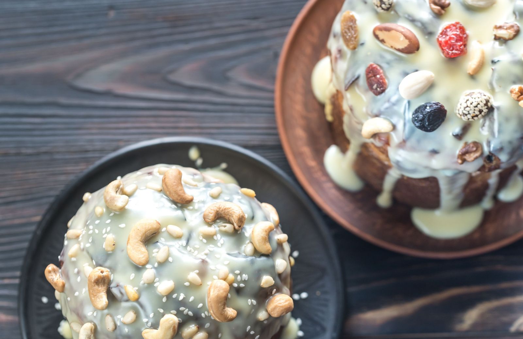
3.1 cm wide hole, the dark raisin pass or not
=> Yes.
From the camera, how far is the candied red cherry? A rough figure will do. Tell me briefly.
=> 42 cm or so.
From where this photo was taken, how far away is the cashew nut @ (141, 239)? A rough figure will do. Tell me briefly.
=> About 40 cm.
